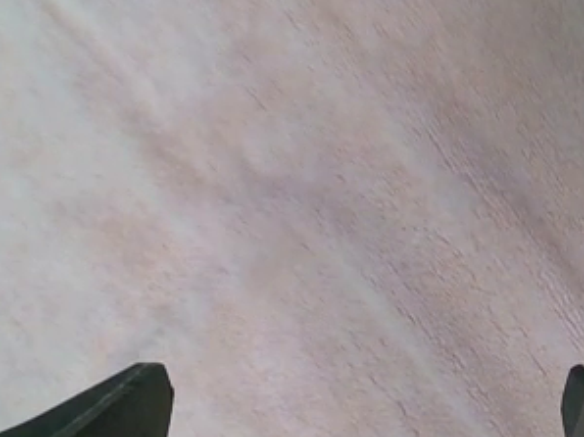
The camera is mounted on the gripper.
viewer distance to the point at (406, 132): 25.8 centimeters
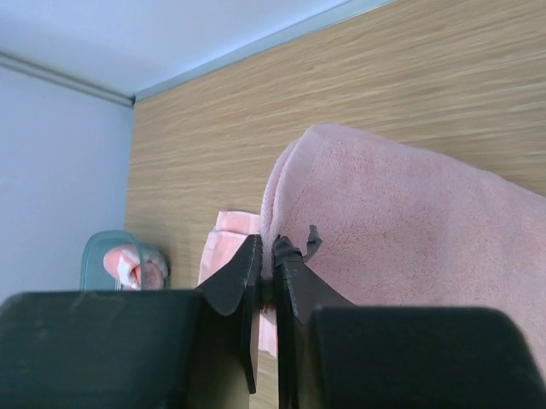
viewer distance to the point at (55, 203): 70.6 centimeters
